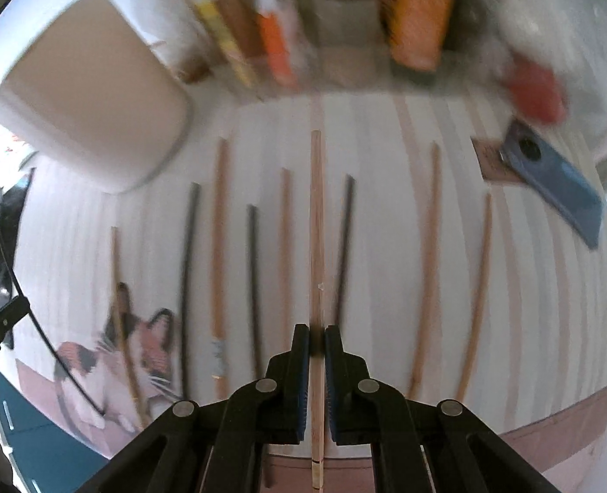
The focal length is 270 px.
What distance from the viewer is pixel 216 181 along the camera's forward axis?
26.4 centimetres

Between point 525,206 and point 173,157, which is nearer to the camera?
point 525,206

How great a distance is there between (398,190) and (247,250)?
5.80 inches

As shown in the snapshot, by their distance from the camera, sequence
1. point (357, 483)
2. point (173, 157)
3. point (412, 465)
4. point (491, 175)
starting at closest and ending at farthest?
point (412, 465)
point (357, 483)
point (491, 175)
point (173, 157)

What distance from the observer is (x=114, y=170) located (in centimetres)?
23.5

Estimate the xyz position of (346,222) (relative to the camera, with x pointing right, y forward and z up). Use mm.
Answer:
(37, 231, 21)

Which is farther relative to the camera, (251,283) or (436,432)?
(251,283)

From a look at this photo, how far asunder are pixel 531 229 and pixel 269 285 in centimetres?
26.0

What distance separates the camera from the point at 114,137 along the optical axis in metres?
0.203

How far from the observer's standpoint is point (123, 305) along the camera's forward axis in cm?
25.4

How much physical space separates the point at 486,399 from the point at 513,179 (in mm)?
217

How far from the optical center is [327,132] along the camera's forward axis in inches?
10.01

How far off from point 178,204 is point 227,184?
60mm

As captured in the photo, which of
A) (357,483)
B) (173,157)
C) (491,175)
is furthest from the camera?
(173,157)

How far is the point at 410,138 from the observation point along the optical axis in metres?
0.238

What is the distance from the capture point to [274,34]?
0.626 feet

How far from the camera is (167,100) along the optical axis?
236 millimetres

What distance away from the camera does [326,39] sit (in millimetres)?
195

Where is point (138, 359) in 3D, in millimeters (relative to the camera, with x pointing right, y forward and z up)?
(-182, 235, -119)

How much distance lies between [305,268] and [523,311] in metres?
0.210

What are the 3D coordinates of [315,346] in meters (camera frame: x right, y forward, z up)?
(0.005, 0.118, -0.046)

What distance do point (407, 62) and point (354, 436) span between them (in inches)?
10.57

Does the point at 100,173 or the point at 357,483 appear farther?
the point at 100,173
